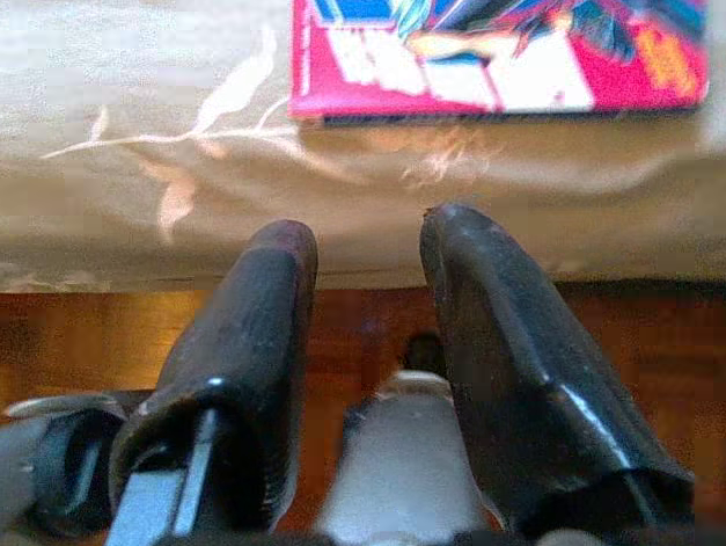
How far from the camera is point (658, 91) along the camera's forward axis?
0.231 m

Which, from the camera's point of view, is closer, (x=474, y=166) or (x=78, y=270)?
(x=474, y=166)

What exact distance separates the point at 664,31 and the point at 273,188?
0.218 metres

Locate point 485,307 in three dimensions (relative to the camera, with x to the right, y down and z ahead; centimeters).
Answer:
(1.7, 0.5, 6.6)

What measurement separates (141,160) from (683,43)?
0.292m

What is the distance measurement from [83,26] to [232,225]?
135 mm

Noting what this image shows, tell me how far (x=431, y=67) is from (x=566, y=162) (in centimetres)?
8.7

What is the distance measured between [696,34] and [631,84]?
0.042 metres

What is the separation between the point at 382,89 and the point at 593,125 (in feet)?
0.364

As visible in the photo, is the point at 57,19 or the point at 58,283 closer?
the point at 57,19

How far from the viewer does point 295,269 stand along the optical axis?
7.3cm

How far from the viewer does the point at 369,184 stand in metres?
0.252

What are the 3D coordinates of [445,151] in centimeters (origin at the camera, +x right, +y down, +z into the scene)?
(4.3, -6.4, 24.3)

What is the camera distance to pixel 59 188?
0.261 m

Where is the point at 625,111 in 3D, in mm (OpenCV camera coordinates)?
(135, -83, 235)

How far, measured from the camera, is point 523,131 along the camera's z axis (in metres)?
0.238

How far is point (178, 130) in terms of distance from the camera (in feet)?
0.820

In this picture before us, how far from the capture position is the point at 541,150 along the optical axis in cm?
24.0

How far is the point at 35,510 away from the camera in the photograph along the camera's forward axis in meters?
0.304

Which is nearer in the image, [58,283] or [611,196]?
[611,196]

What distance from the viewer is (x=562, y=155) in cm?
24.1
